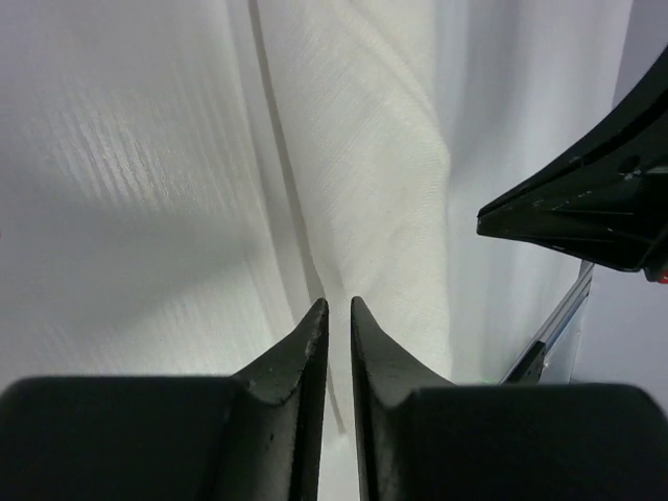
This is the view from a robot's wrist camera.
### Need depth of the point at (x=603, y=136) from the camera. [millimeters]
185 mm

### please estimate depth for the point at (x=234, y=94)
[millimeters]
137 mm

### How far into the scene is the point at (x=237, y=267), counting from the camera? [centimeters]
15.8 cm

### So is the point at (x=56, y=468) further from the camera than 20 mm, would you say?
Yes

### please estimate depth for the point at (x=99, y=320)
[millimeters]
126 mm

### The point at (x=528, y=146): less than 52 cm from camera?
Yes

